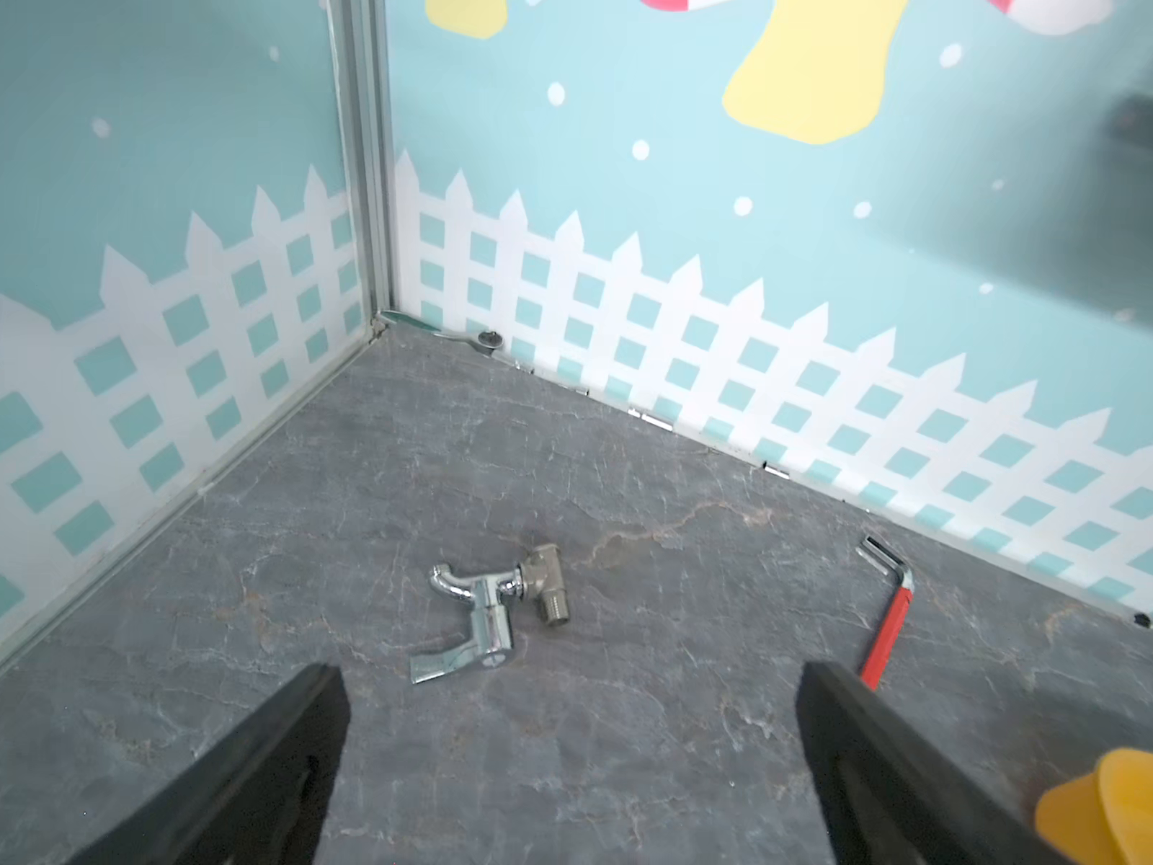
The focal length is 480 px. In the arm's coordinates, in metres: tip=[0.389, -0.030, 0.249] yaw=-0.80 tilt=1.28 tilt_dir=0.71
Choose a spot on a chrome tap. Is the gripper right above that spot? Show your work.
Chrome tap: at (536, 578)
Where the gripper would land: (479, 862)
Error right in the picture: about 0.023 m
Error up in the picture: about 0.145 m
Picture right, in the arm's axes = (cos(yaw), sin(yaw)) = (cos(-0.80), sin(-0.80)) = (0.697, -0.717)
Picture up, in the arm's axes = (-sin(yaw), cos(yaw)) = (0.717, 0.697)
Move = error right * picture right + error up * picture up = 0.023 * (0.697, -0.717) + 0.145 * (0.717, 0.697) = (0.120, 0.085) m
Target = tip + move = (0.389, -0.030) + (0.120, 0.085) = (0.509, 0.055) m
Distance to move = sqrt(0.120^2 + 0.085^2) = 0.147 m
Lined up (within 0.02 m)? 0.147 >= 0.02, so no
